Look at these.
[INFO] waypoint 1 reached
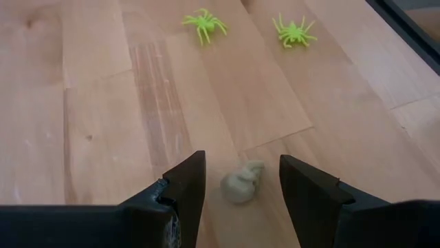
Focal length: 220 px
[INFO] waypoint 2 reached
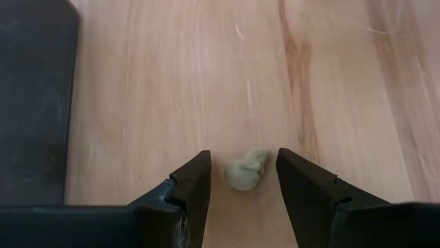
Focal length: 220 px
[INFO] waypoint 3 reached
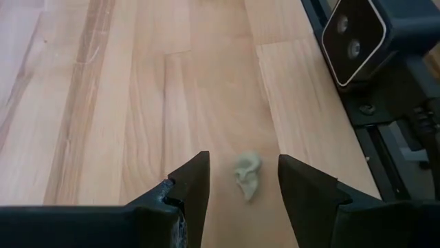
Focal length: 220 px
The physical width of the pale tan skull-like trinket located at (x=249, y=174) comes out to 13 millimetres.
